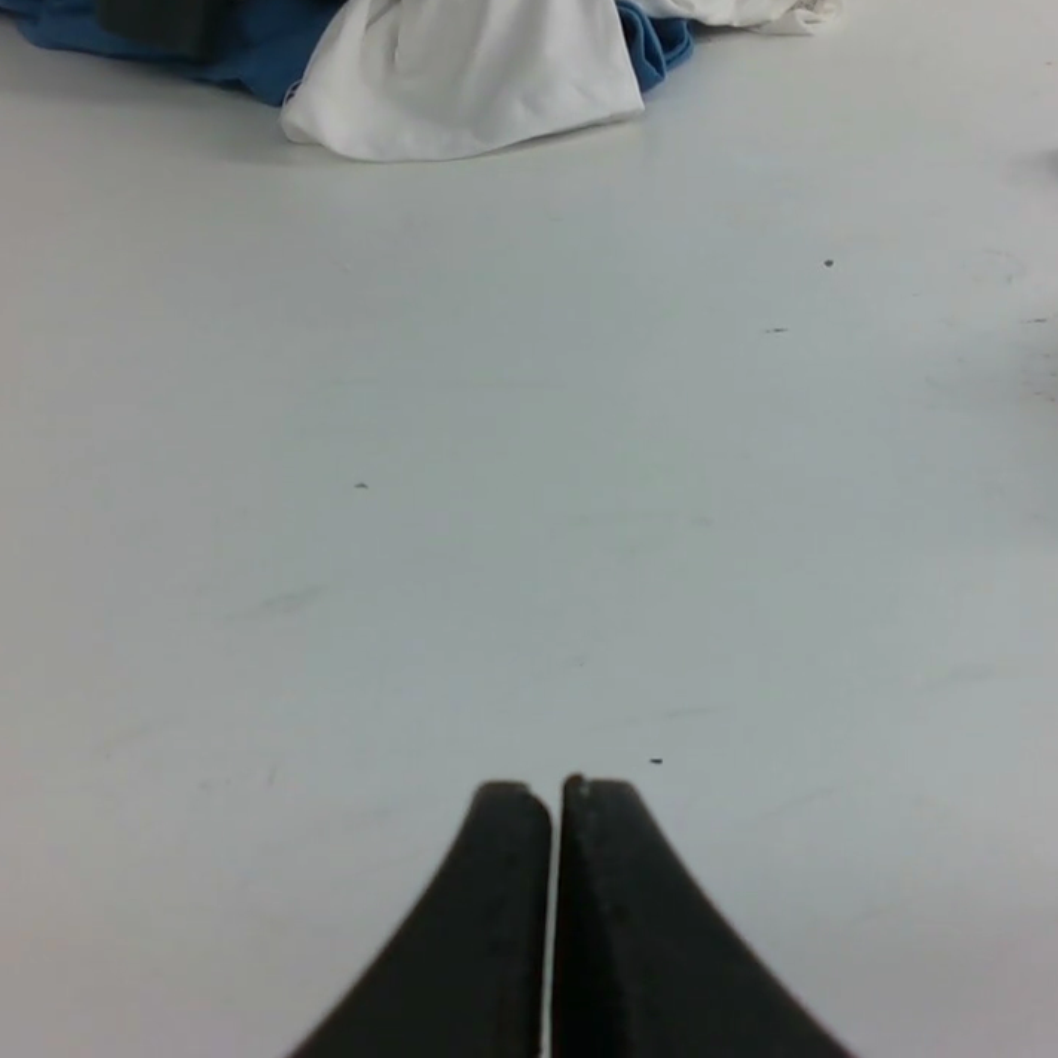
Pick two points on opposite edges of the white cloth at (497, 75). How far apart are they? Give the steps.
Actual span ≈ 13.3 cm
Endpoints: (305, 75), (633, 75)
Apparent span = 633 - 305 = 328 px
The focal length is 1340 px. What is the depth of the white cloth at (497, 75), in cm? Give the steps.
Distance = focal length · actual span / apparent span = 1340 · 13.3 / 328 = 54.3 cm
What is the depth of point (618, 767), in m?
0.289
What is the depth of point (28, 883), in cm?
27.3
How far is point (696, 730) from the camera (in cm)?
29.6
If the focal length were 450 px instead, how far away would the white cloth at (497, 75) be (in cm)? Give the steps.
Distance = focal length · actual span / apparent span = 450 · 13.3 / 328 = 18.2 cm
